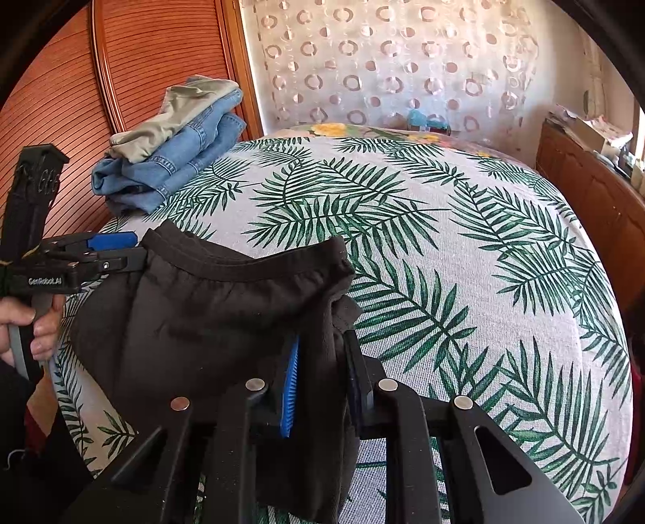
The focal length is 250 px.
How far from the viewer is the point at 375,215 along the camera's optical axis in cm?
21.9

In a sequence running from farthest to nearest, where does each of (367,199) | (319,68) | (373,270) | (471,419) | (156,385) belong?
(319,68), (367,199), (373,270), (156,385), (471,419)

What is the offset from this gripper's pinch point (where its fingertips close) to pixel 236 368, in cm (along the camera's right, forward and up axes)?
(-4.9, 1.1, -1.6)

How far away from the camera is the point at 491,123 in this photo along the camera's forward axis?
142.7 centimetres

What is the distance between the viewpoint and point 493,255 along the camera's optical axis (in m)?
0.173

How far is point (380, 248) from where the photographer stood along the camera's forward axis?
19.0 cm

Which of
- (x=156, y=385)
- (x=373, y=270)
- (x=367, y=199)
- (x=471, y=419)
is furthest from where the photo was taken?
(x=367, y=199)

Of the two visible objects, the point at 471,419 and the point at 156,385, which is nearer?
the point at 471,419

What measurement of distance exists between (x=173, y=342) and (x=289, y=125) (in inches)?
94.10

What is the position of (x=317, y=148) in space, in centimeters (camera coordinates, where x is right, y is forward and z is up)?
(-0.2, 35.8, 19.2)

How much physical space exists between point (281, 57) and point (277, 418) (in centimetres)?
241.5

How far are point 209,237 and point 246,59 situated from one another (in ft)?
7.349

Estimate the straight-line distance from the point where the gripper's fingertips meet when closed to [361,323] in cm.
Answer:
3.3

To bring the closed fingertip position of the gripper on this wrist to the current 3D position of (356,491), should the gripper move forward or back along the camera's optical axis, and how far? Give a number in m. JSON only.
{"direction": "back", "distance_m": 0.040}

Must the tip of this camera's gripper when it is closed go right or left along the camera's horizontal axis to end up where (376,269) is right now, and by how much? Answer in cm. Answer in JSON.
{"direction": "right", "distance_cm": 3.8}

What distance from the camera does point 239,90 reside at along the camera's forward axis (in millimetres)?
369

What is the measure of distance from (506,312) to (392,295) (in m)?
0.080

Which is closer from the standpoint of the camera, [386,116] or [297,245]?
[297,245]

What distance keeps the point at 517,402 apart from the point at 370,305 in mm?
108

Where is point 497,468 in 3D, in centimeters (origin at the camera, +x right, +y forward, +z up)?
(4.9, 4.4, -5.2)

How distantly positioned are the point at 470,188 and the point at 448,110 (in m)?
1.926

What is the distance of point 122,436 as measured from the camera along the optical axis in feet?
0.345

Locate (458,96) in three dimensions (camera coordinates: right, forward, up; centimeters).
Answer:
(104.1, 141.0, 136.1)

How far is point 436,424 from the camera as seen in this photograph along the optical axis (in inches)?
2.61

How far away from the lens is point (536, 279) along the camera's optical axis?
0.500 ft

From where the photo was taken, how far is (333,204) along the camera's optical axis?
0.783 ft

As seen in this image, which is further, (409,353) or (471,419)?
(409,353)
